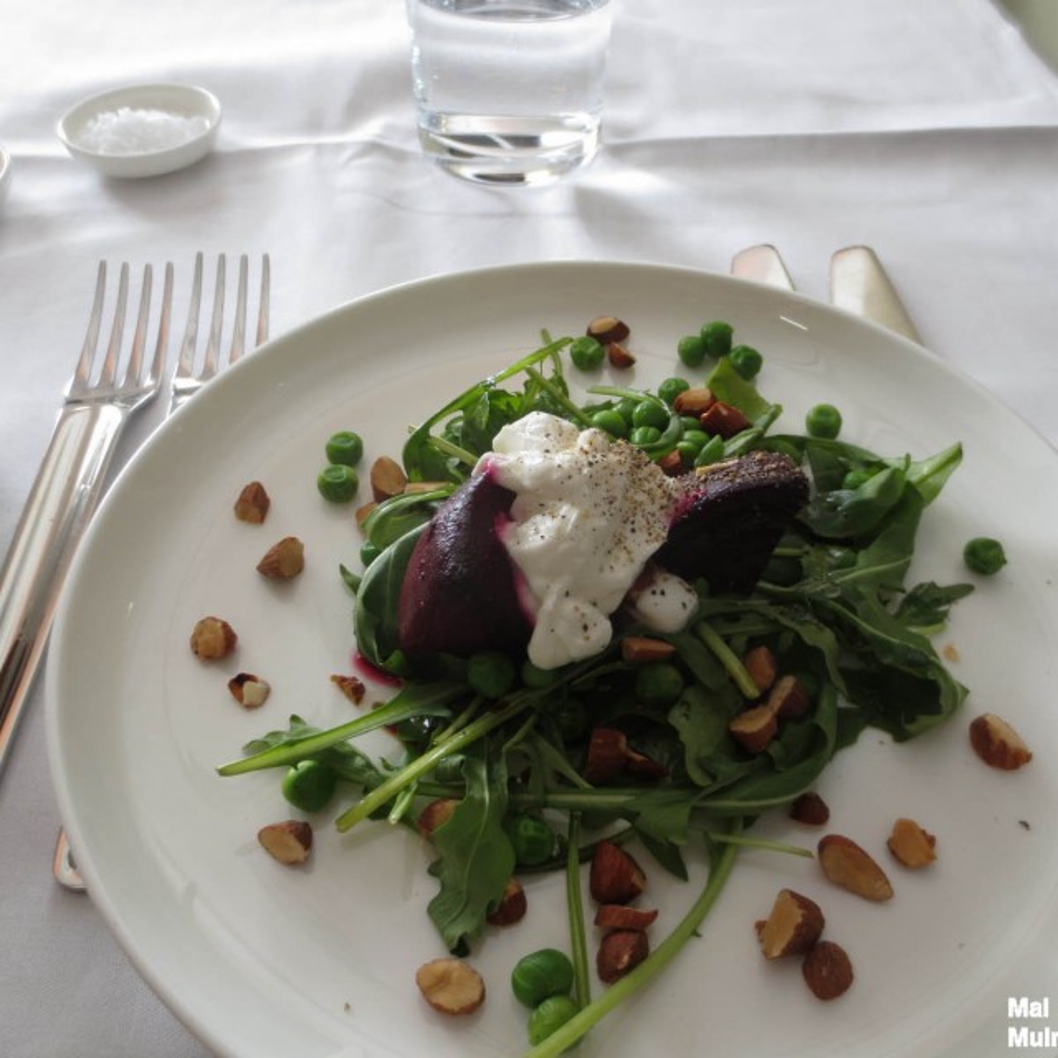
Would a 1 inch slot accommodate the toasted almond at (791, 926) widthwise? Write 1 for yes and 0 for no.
1
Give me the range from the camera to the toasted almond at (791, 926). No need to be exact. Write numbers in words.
eleven inches
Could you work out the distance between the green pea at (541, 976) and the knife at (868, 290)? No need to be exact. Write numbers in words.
nine inches
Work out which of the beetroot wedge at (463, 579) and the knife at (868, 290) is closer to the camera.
the beetroot wedge
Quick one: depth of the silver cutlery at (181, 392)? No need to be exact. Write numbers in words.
sixteen inches
